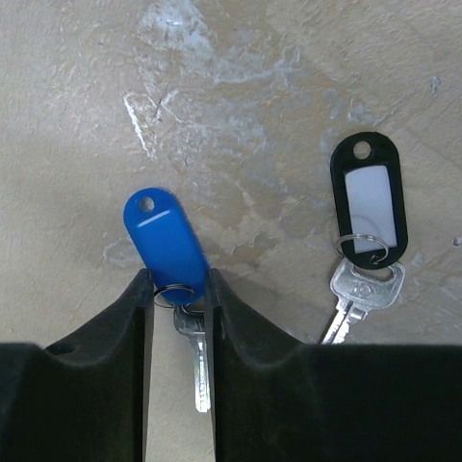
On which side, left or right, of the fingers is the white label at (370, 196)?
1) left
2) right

2

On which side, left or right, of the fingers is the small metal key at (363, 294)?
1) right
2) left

1

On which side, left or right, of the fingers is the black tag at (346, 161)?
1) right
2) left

1

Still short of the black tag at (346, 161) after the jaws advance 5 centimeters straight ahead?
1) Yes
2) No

2

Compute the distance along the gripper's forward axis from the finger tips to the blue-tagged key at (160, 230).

1.1 centimeters

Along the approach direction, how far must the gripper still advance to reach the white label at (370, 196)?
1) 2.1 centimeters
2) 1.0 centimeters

2

